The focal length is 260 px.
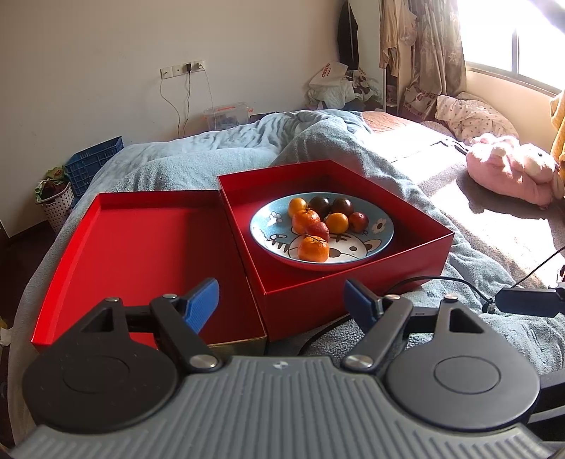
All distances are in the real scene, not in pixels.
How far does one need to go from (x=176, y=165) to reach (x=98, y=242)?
24.8 centimetres

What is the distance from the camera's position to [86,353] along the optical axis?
0.166 ft

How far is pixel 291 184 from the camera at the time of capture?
0.527 meters

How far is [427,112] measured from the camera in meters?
1.732

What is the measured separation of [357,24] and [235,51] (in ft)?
3.894

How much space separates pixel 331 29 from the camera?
1.994 meters

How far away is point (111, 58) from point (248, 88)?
118.3 centimetres

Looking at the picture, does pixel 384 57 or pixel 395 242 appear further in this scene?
pixel 384 57

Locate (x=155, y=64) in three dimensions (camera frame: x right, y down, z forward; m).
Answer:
(-0.961, -1.202, 1.568)

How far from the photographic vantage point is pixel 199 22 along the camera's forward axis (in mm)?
1537

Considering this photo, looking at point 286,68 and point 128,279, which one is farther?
point 286,68

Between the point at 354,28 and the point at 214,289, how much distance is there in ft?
8.754

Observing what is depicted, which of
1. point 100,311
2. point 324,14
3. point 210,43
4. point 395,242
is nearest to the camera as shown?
point 100,311

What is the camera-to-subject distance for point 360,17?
181.3cm

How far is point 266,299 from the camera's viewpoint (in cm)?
21.0

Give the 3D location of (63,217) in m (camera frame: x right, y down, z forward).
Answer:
(-1.561, -0.039, 1.398)

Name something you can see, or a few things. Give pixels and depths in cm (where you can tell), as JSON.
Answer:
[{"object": "dotted basket", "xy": [57, 205], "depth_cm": 133.4}, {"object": "blue cartoon plate", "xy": [383, 233]}, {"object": "red lid", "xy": [148, 254], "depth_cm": 34.8}, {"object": "pink plush toy", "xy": [512, 170]}, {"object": "black cable", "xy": [441, 277]}, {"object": "red box", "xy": [329, 298], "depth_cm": 23.4}]

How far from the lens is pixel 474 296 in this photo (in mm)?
328
